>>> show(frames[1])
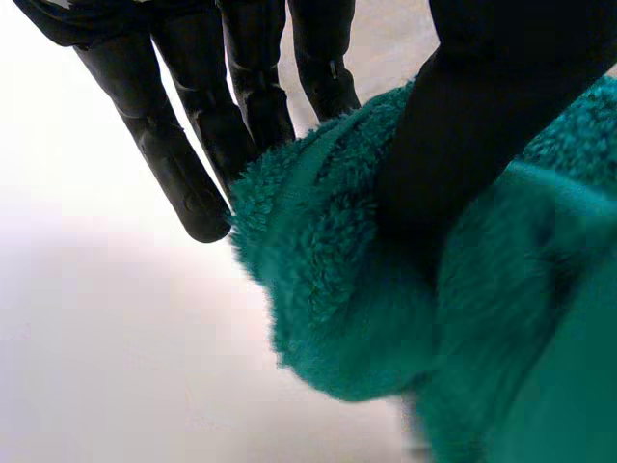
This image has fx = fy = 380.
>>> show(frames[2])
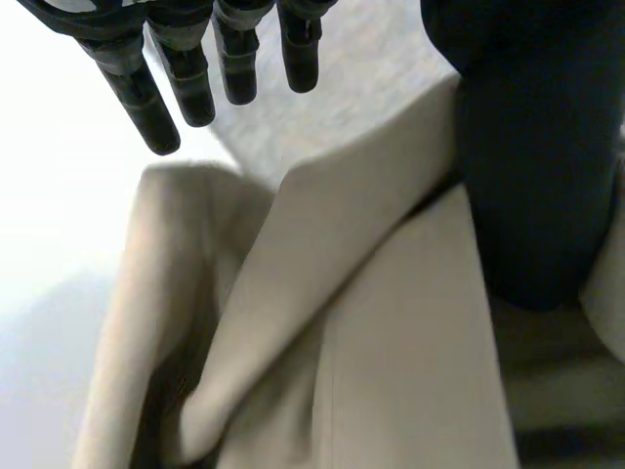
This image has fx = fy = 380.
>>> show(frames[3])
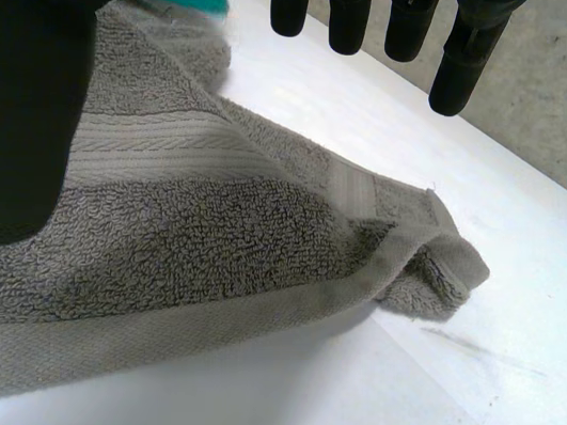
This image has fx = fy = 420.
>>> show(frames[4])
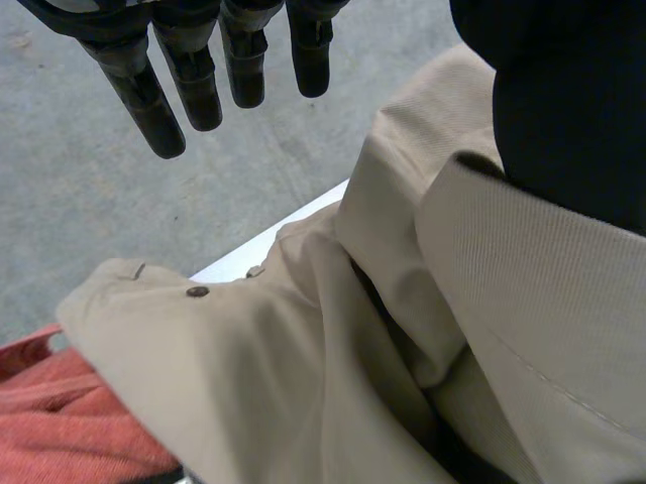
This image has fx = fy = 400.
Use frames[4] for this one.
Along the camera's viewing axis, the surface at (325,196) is 74 centimetres out.
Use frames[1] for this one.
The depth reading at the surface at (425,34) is 51 centimetres.
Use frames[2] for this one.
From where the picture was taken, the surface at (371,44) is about 51 centimetres away.
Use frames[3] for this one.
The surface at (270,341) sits 17 centimetres from the camera.
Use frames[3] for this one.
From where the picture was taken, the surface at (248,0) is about 65 centimetres away.
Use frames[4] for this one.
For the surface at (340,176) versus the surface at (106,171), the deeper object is the surface at (340,176).
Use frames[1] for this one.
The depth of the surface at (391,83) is 52 centimetres.
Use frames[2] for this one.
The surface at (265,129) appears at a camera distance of 55 centimetres.
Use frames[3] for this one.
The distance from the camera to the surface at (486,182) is 47 centimetres.
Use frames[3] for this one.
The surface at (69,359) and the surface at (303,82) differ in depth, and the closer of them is the surface at (69,359).
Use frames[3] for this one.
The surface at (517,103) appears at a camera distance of 62 centimetres.
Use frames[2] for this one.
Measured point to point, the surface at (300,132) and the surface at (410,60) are 18 centimetres apart.
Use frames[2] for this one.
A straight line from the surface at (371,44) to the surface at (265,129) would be 18 centimetres long.
